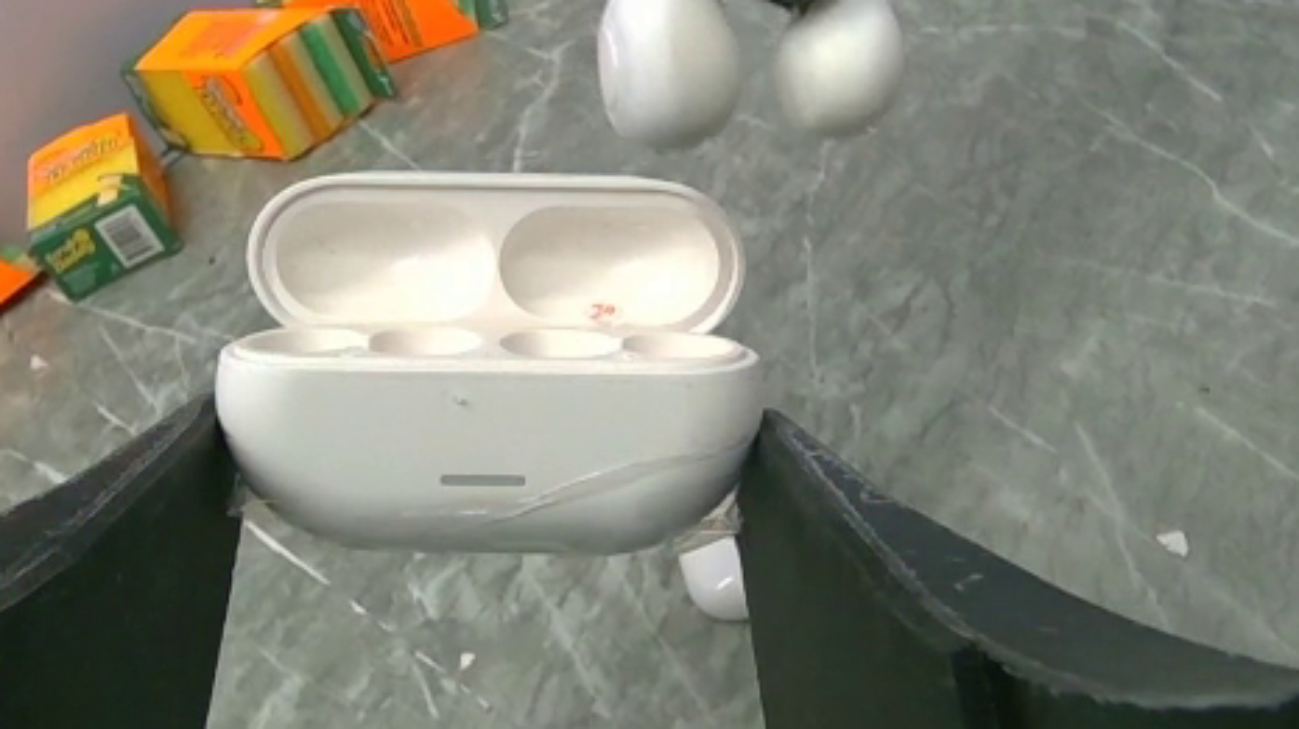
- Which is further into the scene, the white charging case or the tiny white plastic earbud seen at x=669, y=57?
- Of the white charging case and the tiny white plastic earbud seen at x=669, y=57, the more remote from the camera is the white charging case.
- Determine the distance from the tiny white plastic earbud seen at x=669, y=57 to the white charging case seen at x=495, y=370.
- A straight line from the tiny white plastic earbud seen at x=669, y=57 to the white charging case seen at x=495, y=370 would be 45 mm long.
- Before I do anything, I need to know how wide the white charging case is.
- Width-wise, the white charging case comes in at 64 mm.
